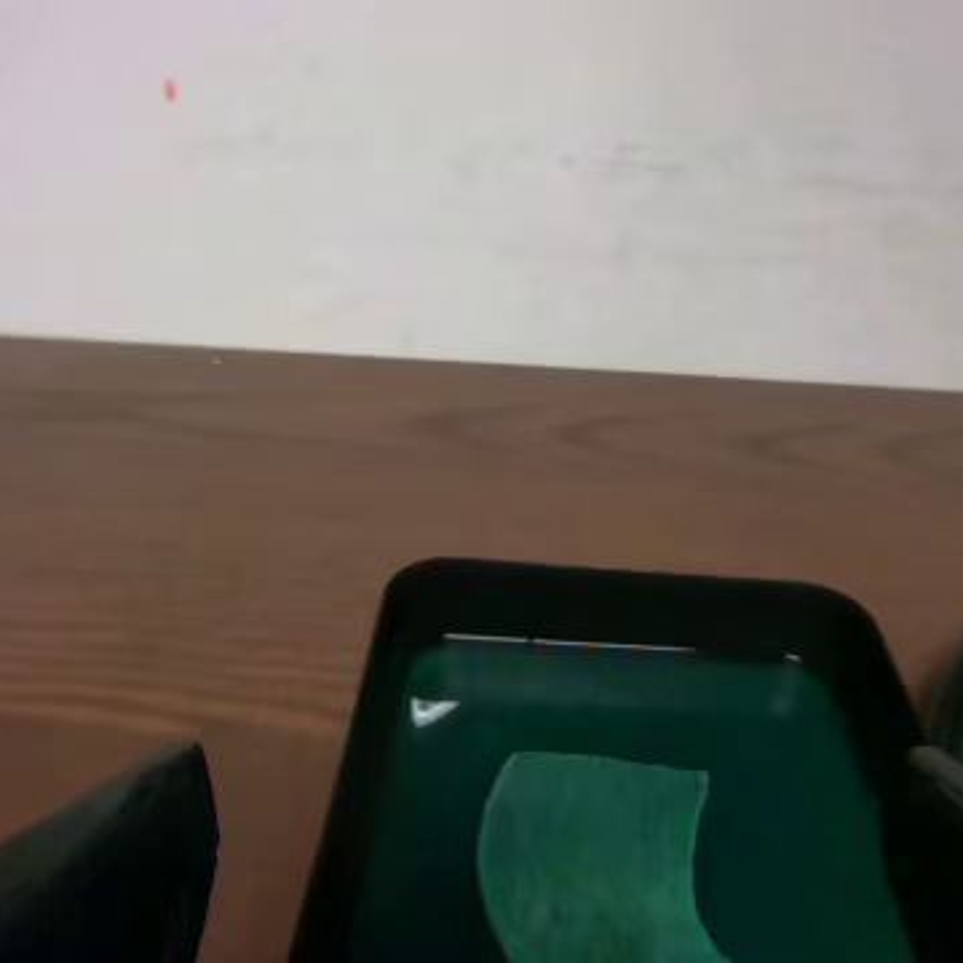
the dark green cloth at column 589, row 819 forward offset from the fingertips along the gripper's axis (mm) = 116
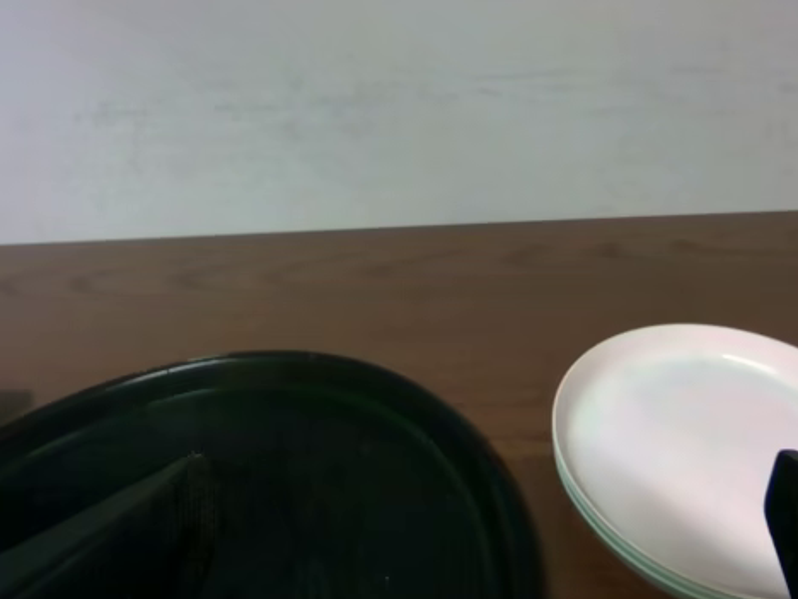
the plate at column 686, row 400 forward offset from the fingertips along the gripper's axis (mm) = 213
